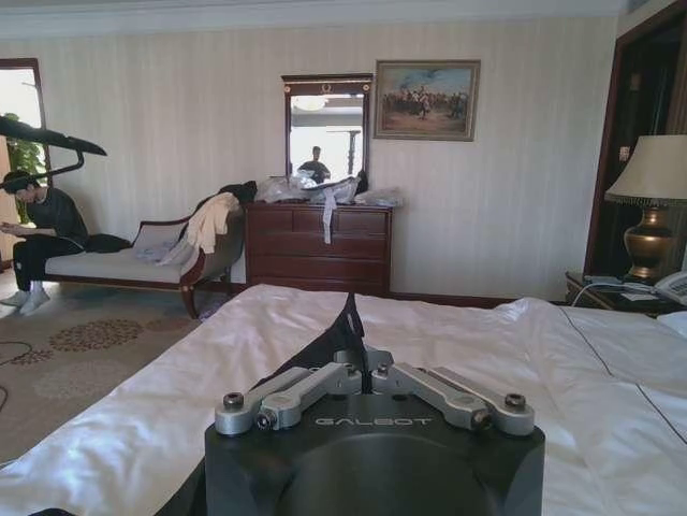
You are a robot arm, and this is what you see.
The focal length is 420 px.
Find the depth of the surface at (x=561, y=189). 3.37 m.
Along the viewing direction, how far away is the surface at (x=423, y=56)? 3.34 m.
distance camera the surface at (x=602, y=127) 3.22 m.
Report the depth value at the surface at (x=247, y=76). 3.60 m.
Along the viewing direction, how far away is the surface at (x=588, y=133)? 3.25 m.
